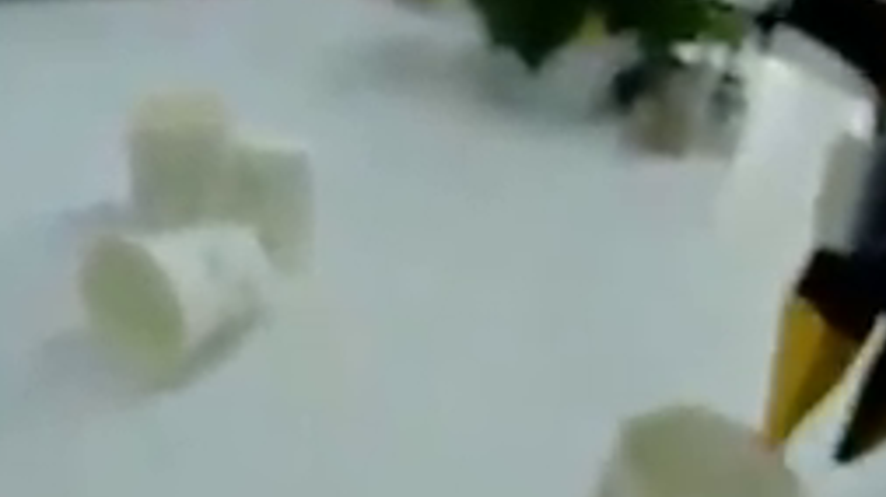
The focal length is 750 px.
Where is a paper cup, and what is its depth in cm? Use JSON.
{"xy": [173, 292], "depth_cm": 34.8}
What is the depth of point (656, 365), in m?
0.448
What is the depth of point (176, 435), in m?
0.338
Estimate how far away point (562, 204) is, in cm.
63.9
